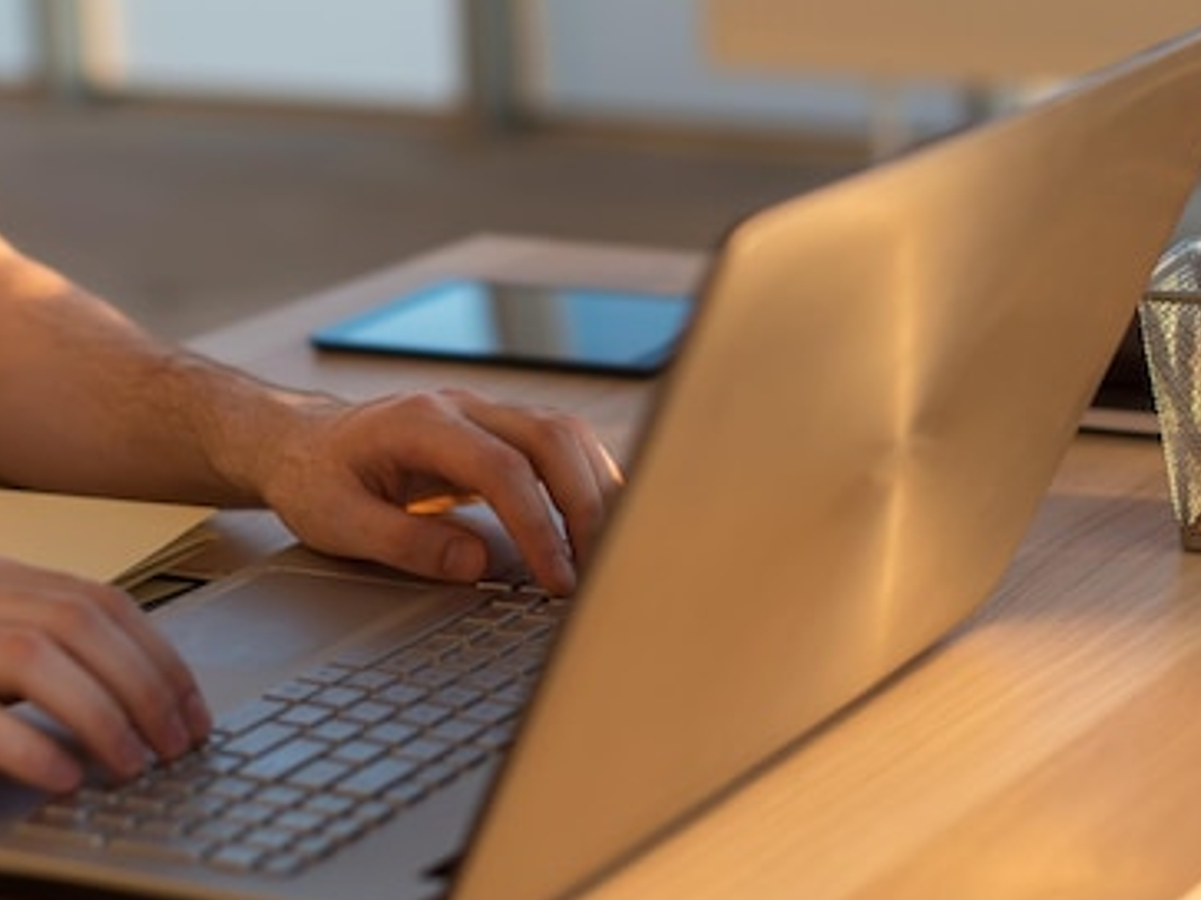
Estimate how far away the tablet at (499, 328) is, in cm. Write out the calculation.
Edges: (331, 323), (674, 352)
Actual span ≈ 18.0 cm
Apparent span = √((674 - 331)² + (352 - 323)²) = 344 px
Focal length ≈ 4890 px
Depth = focal length × actual span / apparent span = 4890 × 18.0 / 344 = 255.9 cm
